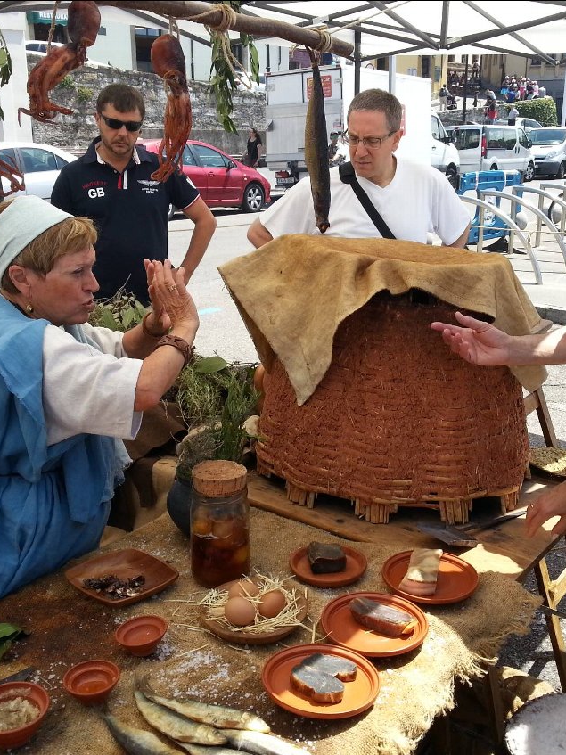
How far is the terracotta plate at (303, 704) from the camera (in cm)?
147.9
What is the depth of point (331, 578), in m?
1.89
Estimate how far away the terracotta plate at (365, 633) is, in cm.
165.8
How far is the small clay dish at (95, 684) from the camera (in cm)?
148.8
